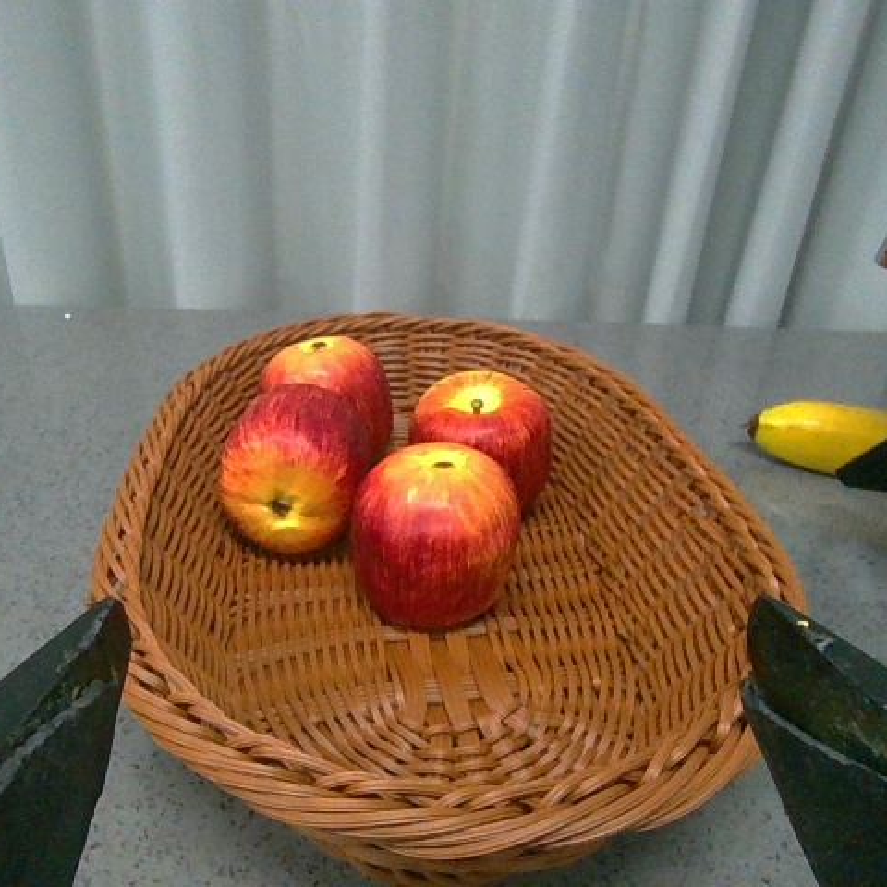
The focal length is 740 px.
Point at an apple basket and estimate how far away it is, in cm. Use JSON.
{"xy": [477, 753], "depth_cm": 24.6}
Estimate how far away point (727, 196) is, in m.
0.630
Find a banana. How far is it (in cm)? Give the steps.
Location: (814, 435)
Edges: (818, 471), (827, 401)
Span in pixels = sqrt((827 - 818)^2 + (471 - 401)^2) = 71 px
Actual span: about 4.2 cm
Depth = focal length * actual span / span in pixels = 740 * 4.2 / 71 = 43.8 cm
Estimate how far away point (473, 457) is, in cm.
29.2
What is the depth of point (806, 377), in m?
0.565
